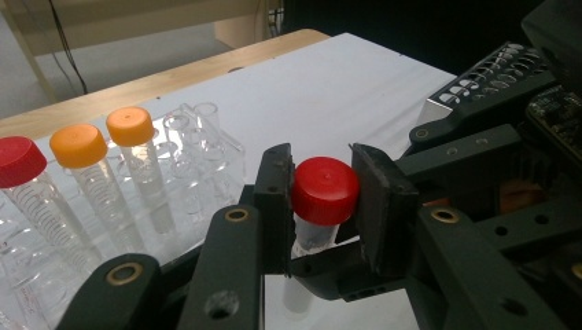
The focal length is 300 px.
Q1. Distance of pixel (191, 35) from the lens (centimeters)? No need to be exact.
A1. I'd estimate 232 cm.

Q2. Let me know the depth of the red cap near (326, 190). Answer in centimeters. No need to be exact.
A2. Roughly 10 cm from the viewpoint.

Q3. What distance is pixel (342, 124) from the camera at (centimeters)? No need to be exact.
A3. Looks like 37 cm.

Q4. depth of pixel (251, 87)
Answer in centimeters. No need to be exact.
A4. I'd say 42 cm.

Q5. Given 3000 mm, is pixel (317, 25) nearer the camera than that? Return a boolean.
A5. true

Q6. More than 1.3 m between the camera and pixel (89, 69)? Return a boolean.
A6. true

